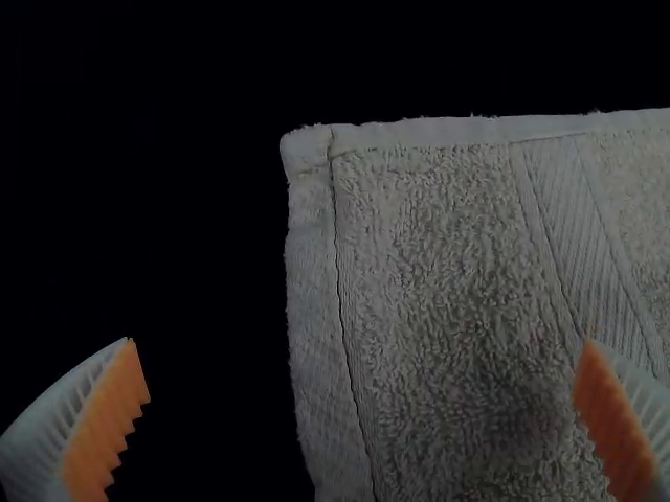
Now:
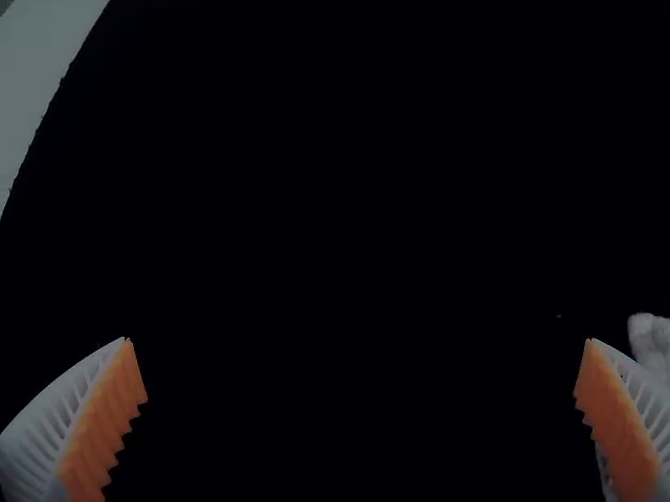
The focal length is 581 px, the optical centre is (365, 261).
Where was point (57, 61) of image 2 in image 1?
out of view
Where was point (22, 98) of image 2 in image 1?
out of view
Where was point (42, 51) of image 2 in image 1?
out of view
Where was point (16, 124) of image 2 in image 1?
out of view
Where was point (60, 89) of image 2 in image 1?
out of view
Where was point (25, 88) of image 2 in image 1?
out of view
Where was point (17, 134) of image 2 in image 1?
out of view
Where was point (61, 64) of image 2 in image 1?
out of view
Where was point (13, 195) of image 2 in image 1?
out of view
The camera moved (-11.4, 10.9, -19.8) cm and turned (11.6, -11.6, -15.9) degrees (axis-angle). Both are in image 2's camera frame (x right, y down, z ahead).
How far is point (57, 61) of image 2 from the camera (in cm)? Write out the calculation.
Same point in image 1: out of view, so can't triangulate
Estimated depth ≈ 43.1 cm
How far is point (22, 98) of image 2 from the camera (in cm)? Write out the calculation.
Same point in image 1: out of view, so can't triangulate
Estimated depth ≈ 40.2 cm
